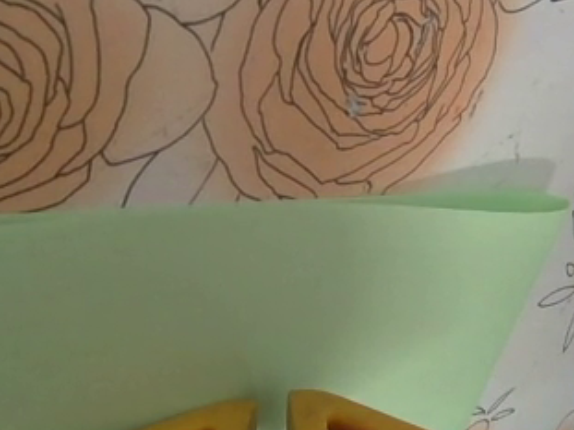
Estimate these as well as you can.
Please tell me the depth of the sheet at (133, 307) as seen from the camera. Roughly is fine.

~73 millimetres

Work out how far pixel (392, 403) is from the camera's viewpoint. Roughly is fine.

~113 millimetres

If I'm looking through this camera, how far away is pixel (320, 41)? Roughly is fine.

~72 millimetres

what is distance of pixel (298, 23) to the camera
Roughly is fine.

~70 millimetres

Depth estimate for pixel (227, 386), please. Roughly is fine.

~88 millimetres

